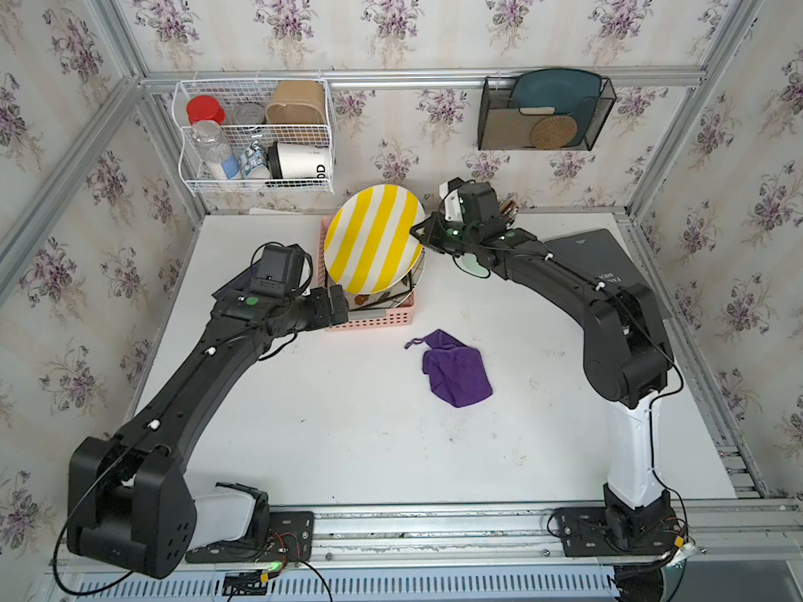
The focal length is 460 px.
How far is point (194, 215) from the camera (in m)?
1.230
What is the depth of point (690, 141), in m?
1.058
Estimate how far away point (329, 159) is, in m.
0.956
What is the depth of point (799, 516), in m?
0.770
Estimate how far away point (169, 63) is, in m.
0.958
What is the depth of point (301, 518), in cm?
75.8
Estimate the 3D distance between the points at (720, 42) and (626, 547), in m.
0.937
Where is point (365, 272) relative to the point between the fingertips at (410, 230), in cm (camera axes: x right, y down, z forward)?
-9.6, 8.6, 2.3
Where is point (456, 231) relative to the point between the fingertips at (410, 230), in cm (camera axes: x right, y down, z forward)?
8.1, 0.7, -11.5
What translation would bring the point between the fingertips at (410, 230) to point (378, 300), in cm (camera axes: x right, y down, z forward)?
-6.9, 14.6, 3.1
